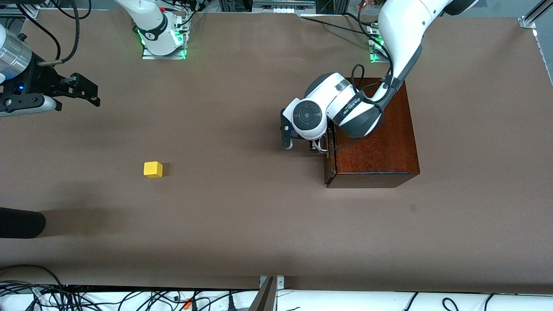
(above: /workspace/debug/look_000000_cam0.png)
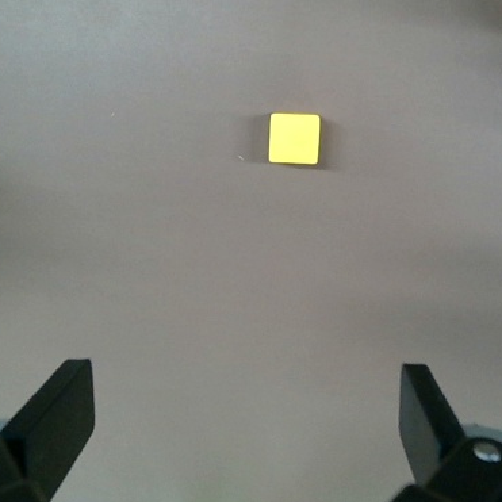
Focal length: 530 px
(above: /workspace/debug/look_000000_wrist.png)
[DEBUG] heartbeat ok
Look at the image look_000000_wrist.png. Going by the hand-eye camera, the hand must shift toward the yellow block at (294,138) up.
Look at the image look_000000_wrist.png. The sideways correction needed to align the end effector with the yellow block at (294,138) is 2.3 centimeters to the right.
